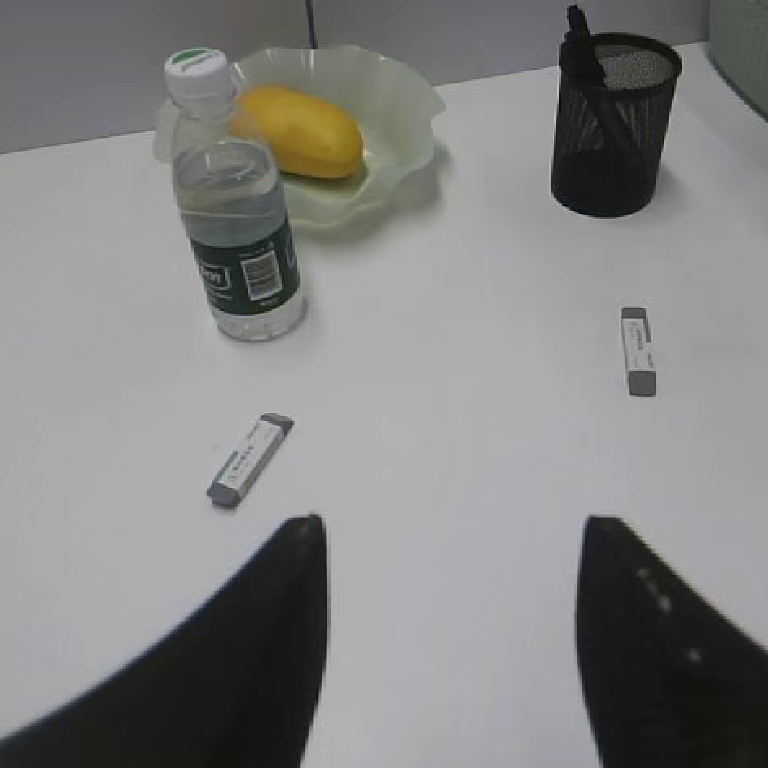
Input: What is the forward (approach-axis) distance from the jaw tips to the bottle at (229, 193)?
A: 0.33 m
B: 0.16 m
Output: A
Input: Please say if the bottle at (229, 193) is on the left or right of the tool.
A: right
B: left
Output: B
